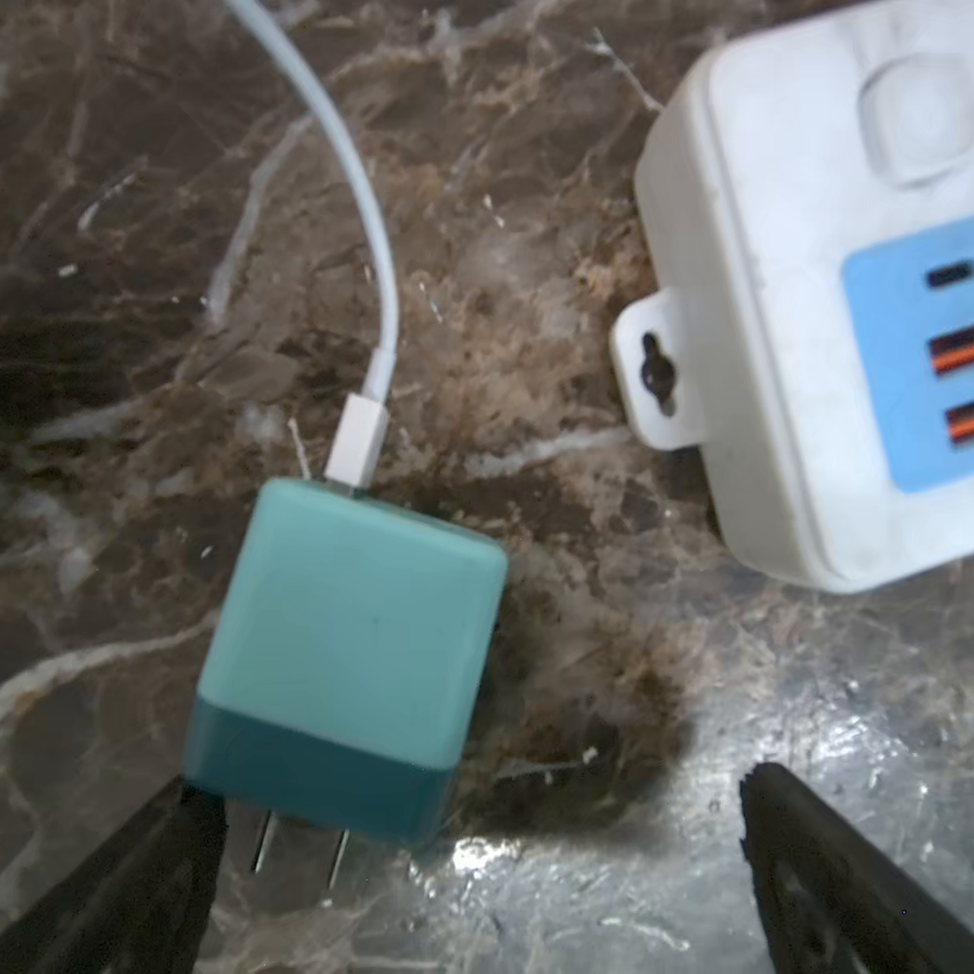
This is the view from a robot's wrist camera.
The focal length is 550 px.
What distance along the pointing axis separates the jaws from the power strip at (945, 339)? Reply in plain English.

Moving straight along its axis, the tool tip reaches the level of the power strip at (945, 339) after 1.9 centimeters.

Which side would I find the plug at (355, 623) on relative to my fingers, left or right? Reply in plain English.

Compared with the jaws, the plug at (355, 623) is off to the left.

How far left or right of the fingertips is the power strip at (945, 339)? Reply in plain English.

The off-center distance of the power strip at (945, 339) from the gripper centerline is 7.0 centimeters to the right.

